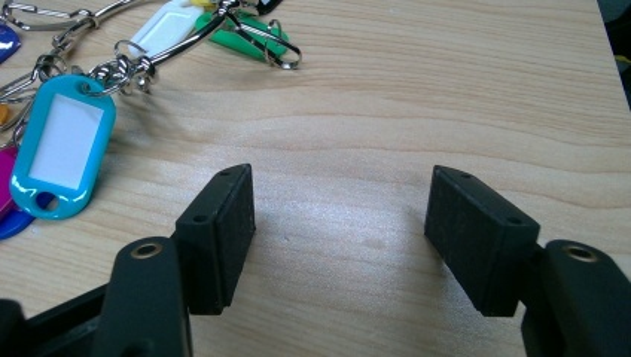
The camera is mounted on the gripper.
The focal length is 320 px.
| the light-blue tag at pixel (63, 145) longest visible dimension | 5 cm |
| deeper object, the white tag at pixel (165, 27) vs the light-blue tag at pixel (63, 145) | the white tag |
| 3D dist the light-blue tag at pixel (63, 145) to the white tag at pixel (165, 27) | 8 cm |
